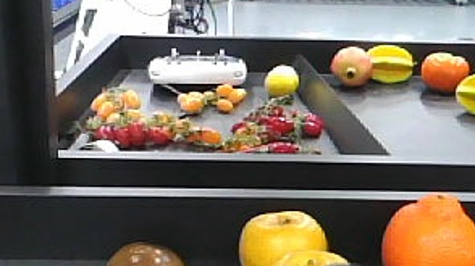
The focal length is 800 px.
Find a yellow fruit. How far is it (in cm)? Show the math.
Position in the image: (272, 236)
Opposite edges: (241, 262), (312, 219)
Size in the image = √((312 − 241)² + (262 − 219)²) = 83 px
Real size ≈ 7.6 cm
Distance = focal length × real size / size in the image = 800 × 7.6 / 83 = 73.3 cm
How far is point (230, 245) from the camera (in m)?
0.812
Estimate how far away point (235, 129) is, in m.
1.198
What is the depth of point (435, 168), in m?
0.918
